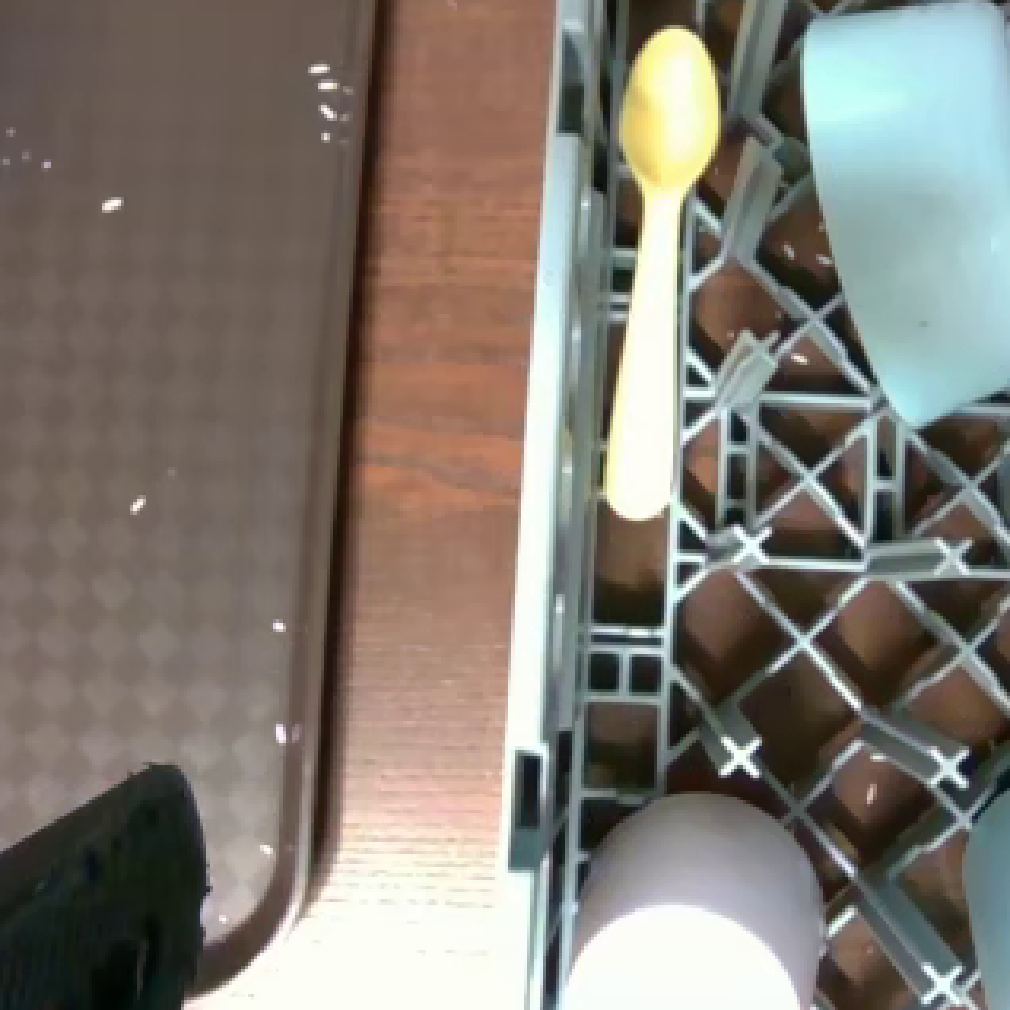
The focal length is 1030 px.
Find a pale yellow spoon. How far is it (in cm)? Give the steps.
Pixel: (674, 84)
Opposite edges: (652, 517), (674, 31)
Span in pixels = sqrt((674 - 652)^2 + (517 - 31)^2) = 486 px
Physical span: about 15.8 cm
Depth = focal length * physical span / span in pixels = 1030 * 15.8 / 486 = 33.5 cm
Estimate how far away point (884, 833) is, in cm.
34.5
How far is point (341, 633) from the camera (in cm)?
35.6
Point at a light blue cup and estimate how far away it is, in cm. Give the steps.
Pixel: (922, 103)
Opposite edges: (894, 9), (985, 396)
Span in pixels = sqrt((985 - 894)^2 + (396 - 9)^2) = 398 px
Physical span: about 10.1 cm
Depth = focal length * physical span / span in pixels = 1030 * 10.1 / 398 = 26.1 cm
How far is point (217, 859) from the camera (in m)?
0.346
